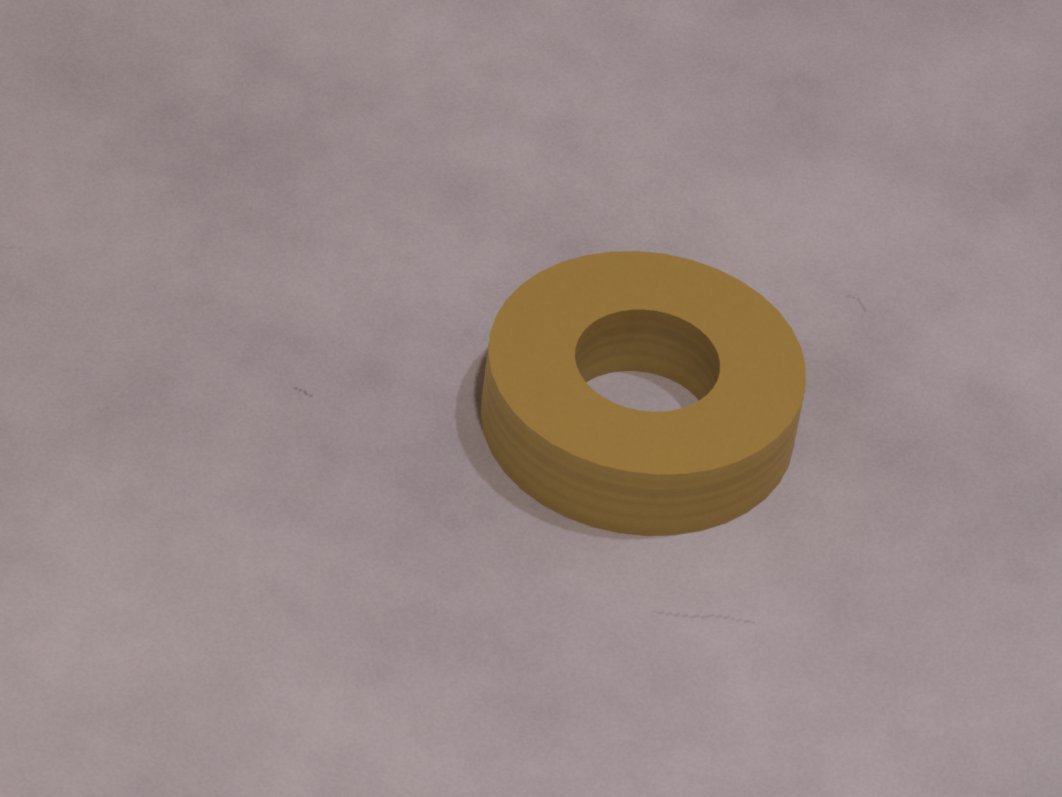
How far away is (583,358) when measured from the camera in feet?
3.32

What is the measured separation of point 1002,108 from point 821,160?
5.1 centimetres

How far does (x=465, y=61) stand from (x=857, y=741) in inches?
8.85

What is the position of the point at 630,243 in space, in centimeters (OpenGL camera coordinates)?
(2.3, 3.6, -105.5)

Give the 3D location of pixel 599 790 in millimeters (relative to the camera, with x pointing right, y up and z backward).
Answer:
(14, -80, -936)

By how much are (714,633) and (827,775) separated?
4.4cm

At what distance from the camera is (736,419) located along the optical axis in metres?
0.99

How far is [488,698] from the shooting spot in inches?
37.42

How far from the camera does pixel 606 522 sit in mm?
987

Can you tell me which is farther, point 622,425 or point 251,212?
point 251,212

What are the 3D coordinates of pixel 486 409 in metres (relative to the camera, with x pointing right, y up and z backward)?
(-0.010, -0.002, -1.001)

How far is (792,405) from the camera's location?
0.99 m

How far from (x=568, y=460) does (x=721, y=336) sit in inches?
2.05

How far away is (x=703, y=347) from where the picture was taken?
1010 mm

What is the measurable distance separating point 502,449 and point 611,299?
0.04 m

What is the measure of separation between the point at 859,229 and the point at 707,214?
1.41 inches

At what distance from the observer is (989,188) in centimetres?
108.1

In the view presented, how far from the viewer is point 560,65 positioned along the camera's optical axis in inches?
43.21

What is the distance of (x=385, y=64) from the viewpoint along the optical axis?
1091 mm
